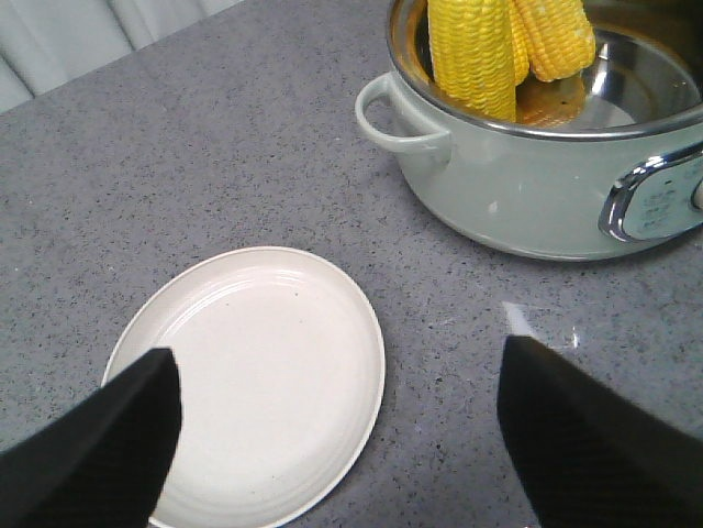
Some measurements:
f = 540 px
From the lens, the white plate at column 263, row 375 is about 380 millimeters away.
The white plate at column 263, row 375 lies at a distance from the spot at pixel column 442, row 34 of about 247 millimeters.
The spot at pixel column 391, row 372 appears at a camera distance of 370 millimeters.
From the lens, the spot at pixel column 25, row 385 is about 426 millimeters away.
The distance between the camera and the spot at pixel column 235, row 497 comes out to 334 millimeters.
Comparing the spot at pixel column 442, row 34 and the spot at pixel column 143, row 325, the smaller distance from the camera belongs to the spot at pixel column 442, row 34.
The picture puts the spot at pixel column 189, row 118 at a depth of 575 millimeters.
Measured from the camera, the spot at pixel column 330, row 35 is 610 millimeters away.
